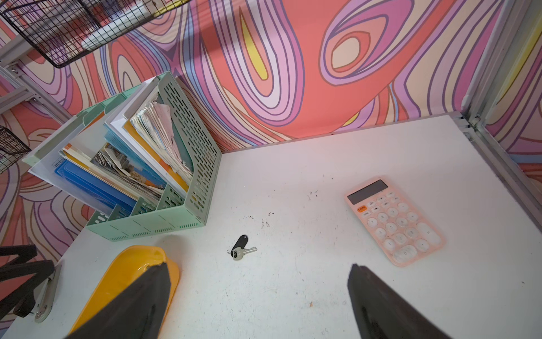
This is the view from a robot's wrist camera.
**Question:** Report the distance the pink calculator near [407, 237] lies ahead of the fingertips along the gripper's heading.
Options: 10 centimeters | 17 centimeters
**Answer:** 17 centimeters

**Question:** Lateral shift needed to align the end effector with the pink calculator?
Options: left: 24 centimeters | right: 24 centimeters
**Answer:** right: 24 centimeters

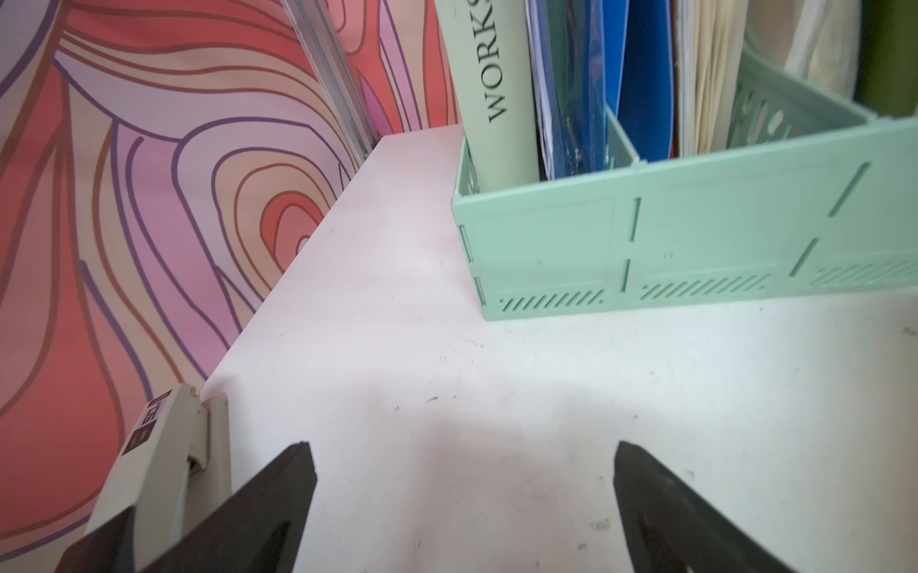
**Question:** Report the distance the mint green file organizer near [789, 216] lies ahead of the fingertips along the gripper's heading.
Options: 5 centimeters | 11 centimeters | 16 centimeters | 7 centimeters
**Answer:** 7 centimeters

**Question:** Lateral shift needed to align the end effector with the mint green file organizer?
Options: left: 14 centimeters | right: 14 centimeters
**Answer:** right: 14 centimeters

